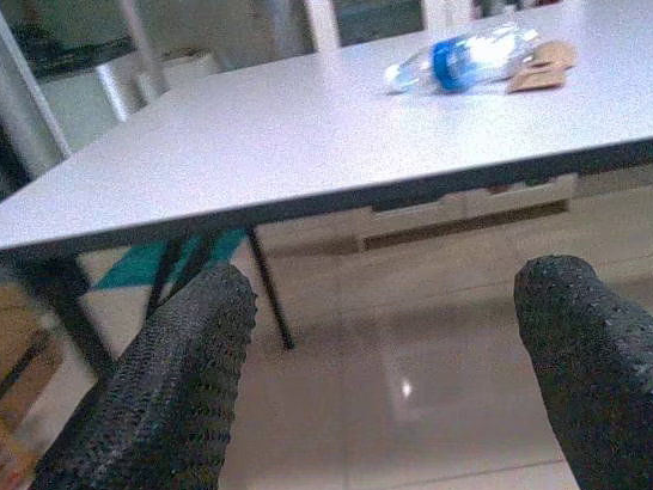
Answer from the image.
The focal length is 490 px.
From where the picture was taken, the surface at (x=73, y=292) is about 503 mm away.
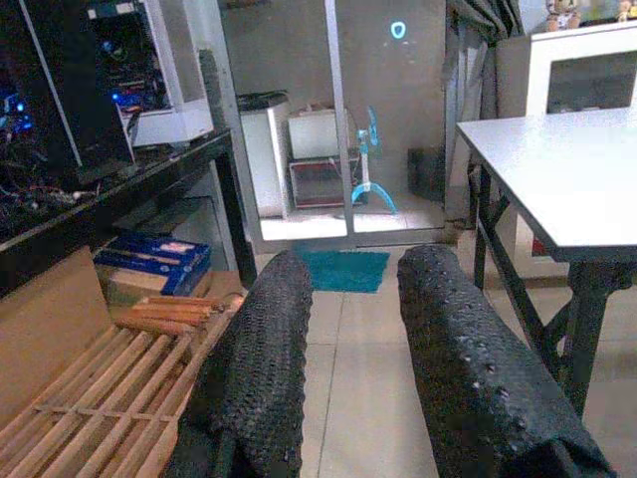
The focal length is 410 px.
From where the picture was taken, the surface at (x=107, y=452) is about 522 mm away.
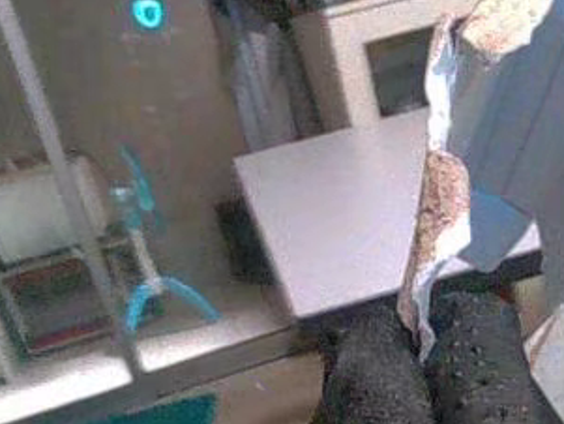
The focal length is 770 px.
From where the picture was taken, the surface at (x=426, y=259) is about 96 mm away.
